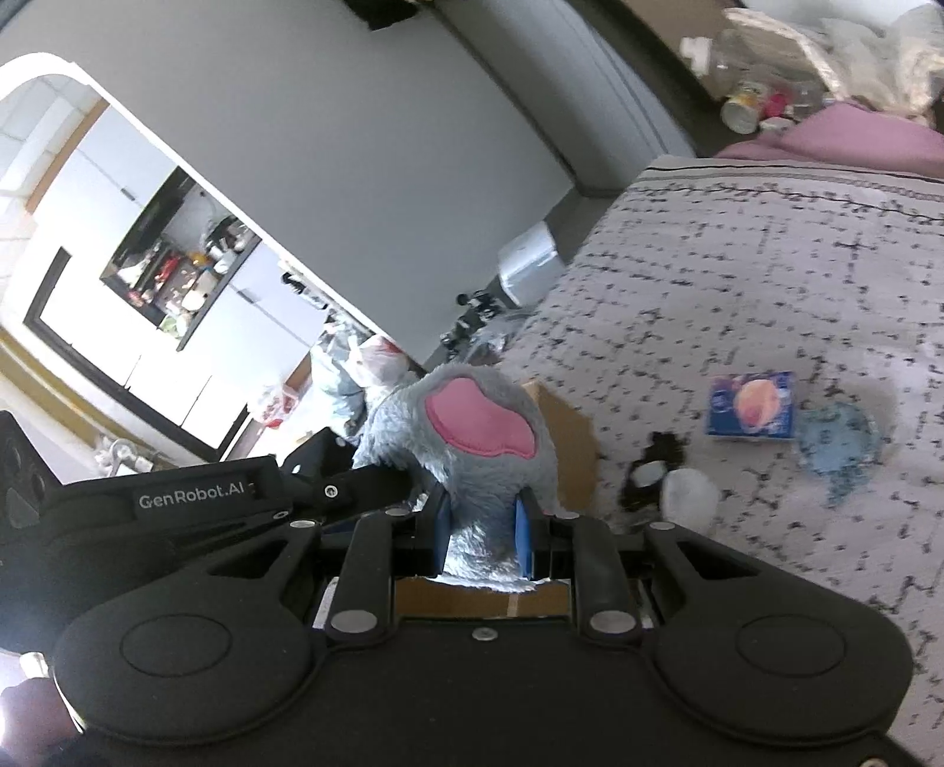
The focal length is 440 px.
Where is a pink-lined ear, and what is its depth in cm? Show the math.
Location: (464, 416)
Edges: (435, 393), (522, 457)
Span in the image = sqrt((522 - 435)^2 + (457 - 393)^2) = 108 px
True span: about 3.8 cm
Depth = focal length * true span / span in the image = 440 * 3.8 / 108 = 15.5 cm
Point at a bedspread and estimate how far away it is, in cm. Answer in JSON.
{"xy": [811, 270], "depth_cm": 30.6}
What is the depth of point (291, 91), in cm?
98.5
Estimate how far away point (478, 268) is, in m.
1.498
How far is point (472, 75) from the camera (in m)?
1.230
